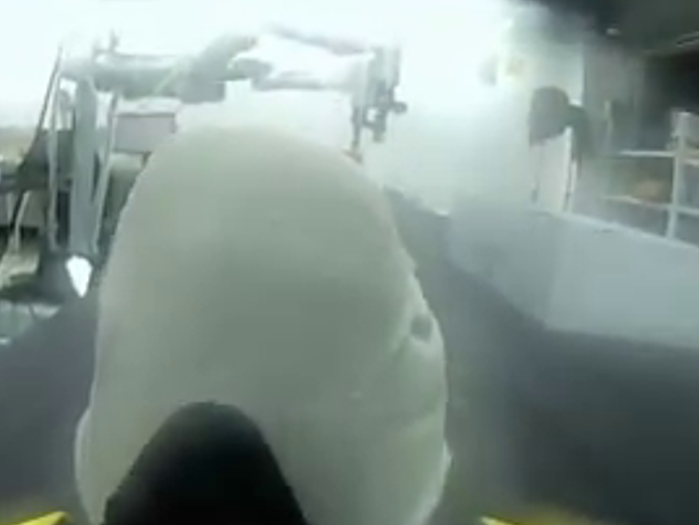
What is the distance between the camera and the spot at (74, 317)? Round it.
I'd say 0.4 m.
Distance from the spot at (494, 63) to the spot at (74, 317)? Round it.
Looks like 4.9 m.
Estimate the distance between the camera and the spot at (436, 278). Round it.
It's 0.6 m away.
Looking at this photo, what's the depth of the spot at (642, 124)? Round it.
It's roughly 4.9 m from the lens.
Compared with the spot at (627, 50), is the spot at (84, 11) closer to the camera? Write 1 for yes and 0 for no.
1
